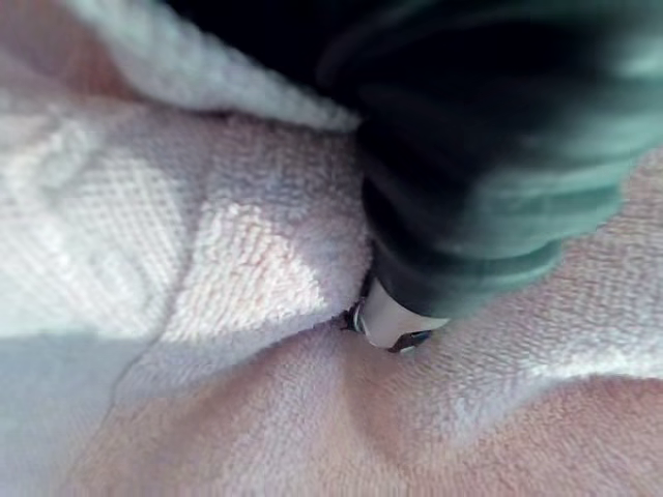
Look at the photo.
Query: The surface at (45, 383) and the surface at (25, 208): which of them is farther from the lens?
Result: The surface at (45, 383)
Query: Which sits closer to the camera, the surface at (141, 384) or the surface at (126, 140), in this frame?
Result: The surface at (126, 140)
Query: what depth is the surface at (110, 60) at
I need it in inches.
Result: About 2.9 inches
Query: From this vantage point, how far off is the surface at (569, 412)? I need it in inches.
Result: About 3.3 inches
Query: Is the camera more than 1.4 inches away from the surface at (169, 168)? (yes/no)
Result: Yes
